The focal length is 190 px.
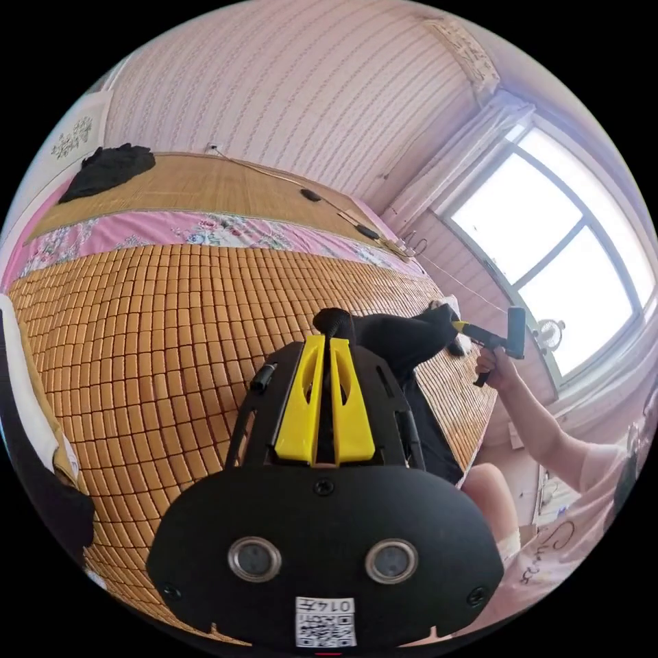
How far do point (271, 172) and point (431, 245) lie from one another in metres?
1.644

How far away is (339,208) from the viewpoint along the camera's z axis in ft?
3.725

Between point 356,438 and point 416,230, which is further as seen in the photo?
point 416,230

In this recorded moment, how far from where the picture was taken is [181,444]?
200 millimetres

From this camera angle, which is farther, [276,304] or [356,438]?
[276,304]

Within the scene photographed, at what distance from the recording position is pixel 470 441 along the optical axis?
55.1 centimetres

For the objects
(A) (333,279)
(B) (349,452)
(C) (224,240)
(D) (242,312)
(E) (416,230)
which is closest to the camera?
(B) (349,452)

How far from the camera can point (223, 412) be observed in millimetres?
261

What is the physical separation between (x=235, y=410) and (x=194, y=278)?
0.298 m

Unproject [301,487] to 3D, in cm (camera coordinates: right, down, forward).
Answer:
(-0.9, 4.4, 4.5)

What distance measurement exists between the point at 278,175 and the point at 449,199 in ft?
5.731

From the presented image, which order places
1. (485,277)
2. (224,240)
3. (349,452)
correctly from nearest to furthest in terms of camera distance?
(349,452) < (224,240) < (485,277)

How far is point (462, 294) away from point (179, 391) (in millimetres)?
2084

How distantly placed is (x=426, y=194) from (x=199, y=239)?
80.61 inches

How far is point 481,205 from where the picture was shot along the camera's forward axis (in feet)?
4.596

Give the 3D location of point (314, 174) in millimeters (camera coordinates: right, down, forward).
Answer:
(-158, -1357, 1289)

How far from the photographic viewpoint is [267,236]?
569mm

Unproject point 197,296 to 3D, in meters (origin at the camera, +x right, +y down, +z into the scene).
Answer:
(-0.279, -0.081, 0.336)

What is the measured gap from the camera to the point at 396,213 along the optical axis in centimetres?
175.0

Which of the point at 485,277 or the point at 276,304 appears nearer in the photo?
the point at 276,304

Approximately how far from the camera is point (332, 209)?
1.049 meters

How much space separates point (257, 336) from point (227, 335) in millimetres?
60

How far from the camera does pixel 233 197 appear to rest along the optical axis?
24.09 inches
